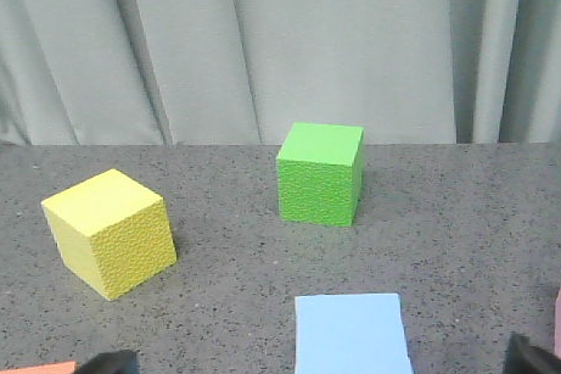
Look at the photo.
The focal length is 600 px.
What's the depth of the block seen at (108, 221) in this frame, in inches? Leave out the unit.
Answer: 15.8
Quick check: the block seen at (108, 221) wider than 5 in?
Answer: no
